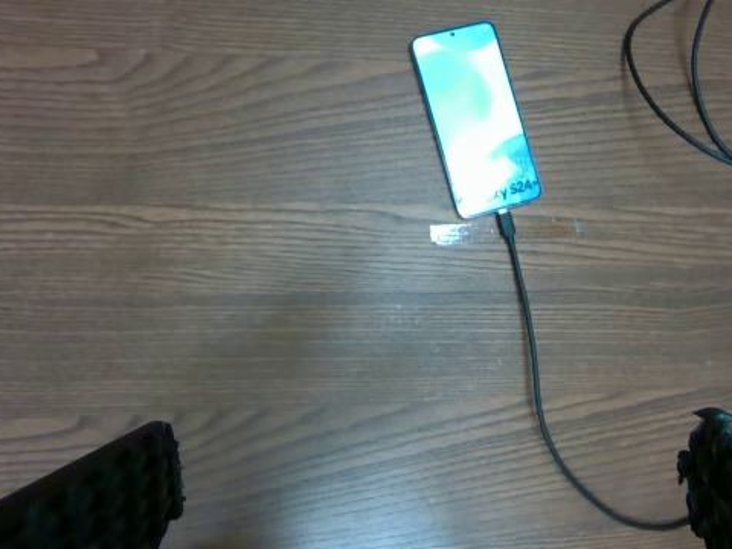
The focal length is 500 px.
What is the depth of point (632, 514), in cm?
43.2
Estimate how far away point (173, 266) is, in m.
0.385
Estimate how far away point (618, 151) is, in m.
0.439
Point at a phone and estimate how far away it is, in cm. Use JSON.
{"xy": [459, 63], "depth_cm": 41.3}
